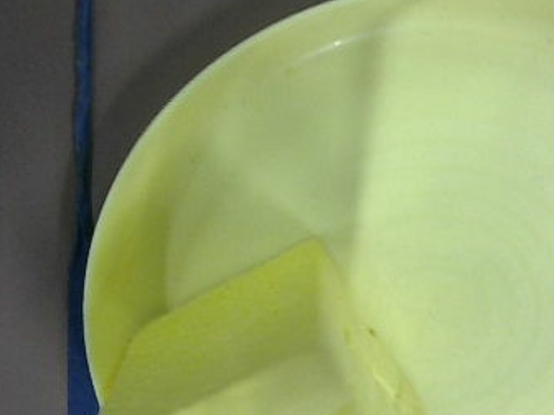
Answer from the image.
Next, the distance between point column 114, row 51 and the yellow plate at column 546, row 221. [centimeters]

The distance of point column 114, row 51 from the yellow plate at column 546, row 221 is about 13.4 cm.

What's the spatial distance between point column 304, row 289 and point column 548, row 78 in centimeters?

As the crow flies, point column 304, row 289 to point column 548, row 78 is 8.8 cm.

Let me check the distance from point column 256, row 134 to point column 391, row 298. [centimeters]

In the real scene, point column 256, row 134 and point column 391, row 298 are separated by 6.6 cm, point to point.

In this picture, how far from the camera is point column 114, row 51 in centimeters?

From the viewpoint of this photo, point column 114, row 51 is 21.4 cm away.

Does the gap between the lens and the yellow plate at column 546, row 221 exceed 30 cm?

no

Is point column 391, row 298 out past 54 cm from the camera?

no

